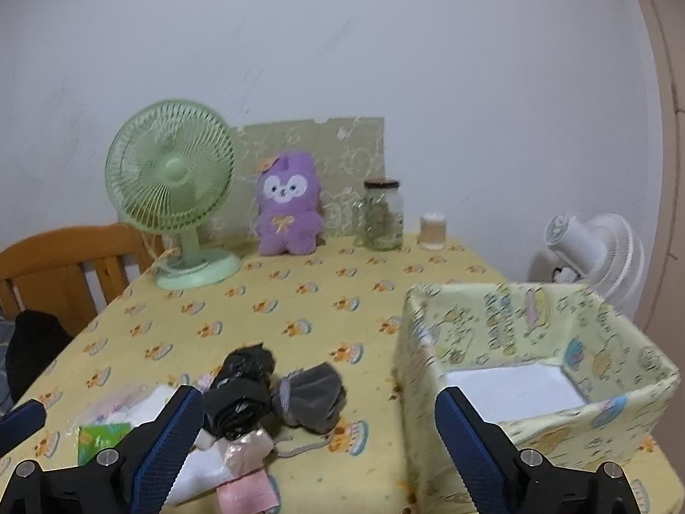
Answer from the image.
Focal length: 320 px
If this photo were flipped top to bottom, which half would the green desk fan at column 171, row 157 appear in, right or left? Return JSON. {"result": "left"}
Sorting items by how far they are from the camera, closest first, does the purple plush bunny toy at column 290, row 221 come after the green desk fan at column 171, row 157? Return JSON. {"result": "yes"}
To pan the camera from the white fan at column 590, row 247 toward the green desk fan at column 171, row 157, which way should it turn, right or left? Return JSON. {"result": "left"}
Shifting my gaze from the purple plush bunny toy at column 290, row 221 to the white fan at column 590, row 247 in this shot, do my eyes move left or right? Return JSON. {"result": "right"}
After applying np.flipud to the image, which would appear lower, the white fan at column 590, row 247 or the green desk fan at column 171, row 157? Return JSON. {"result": "the green desk fan"}
